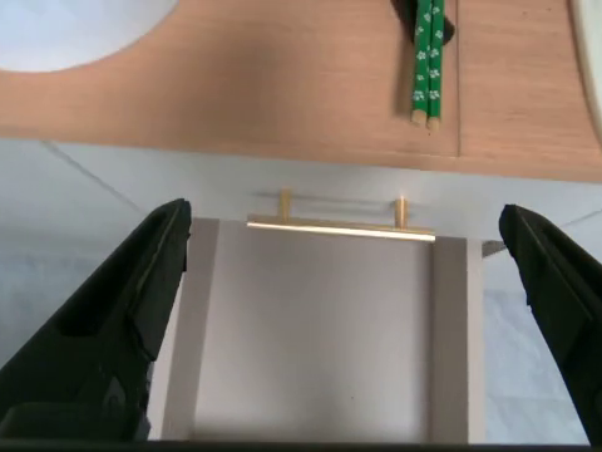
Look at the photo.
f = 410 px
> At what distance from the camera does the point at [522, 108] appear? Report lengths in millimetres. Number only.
232
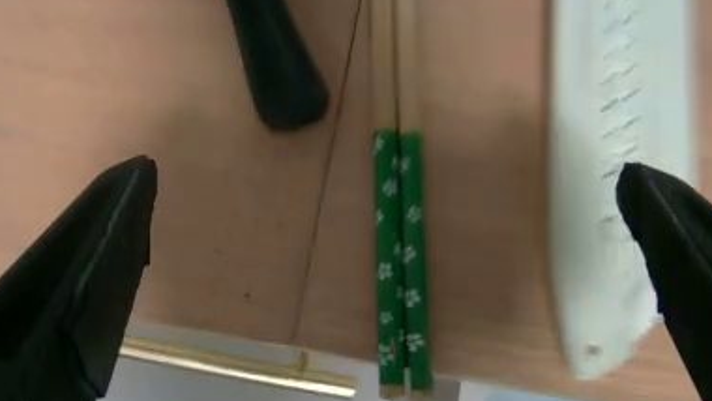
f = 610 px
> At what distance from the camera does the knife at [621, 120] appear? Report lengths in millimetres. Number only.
203
